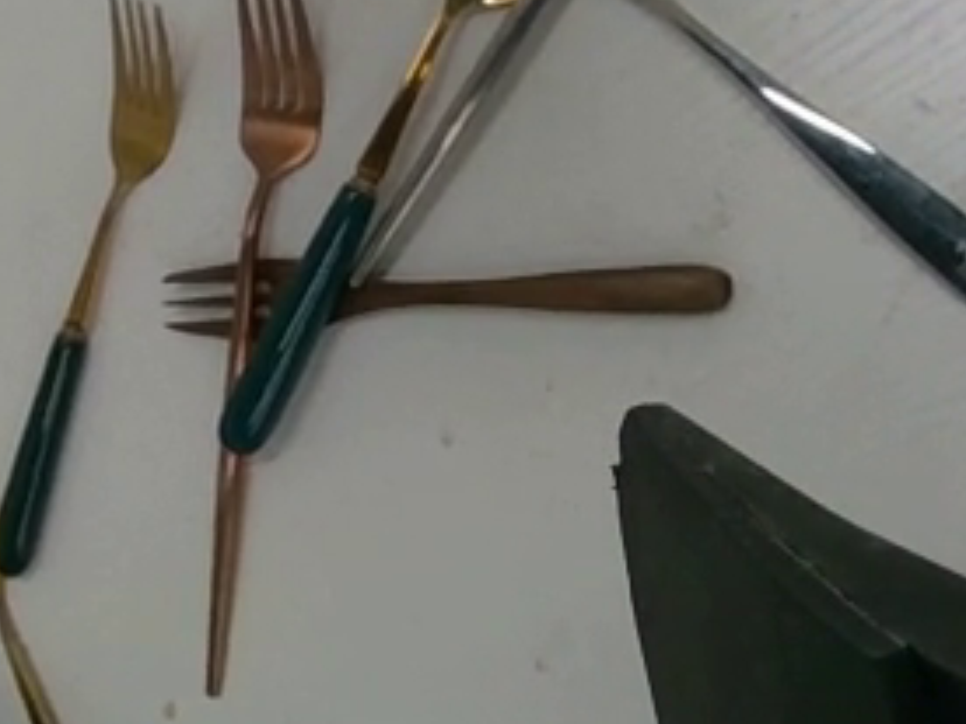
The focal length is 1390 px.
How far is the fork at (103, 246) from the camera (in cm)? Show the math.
Actual size: about 16.5 cm
Opposite edges: (45, 518), (154, 8)
Size in the image = sqrt((154 - 45)^2 + (518 - 8)^2) = 522 px
Distance from the camera = focal length * actual size / size in the image = 1390 * 16.5 / 522 = 43.9 cm
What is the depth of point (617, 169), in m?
0.35
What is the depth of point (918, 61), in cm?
31.1
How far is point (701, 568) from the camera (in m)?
0.12
